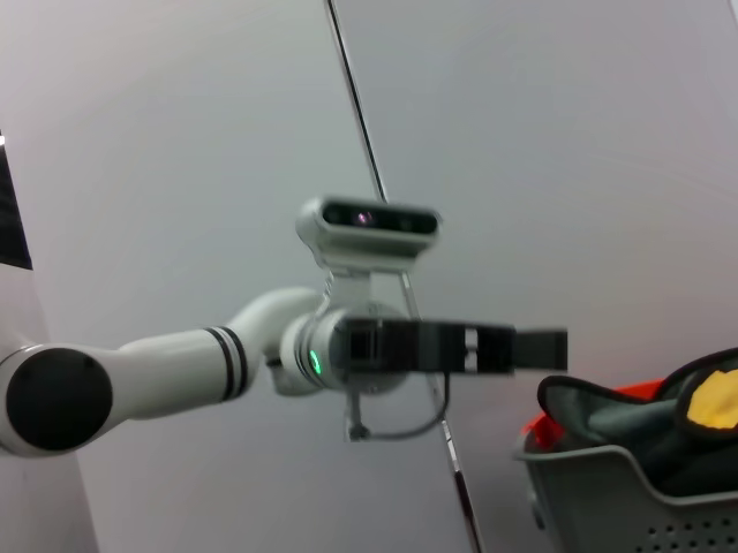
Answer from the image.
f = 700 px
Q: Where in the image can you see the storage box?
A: (611, 497)
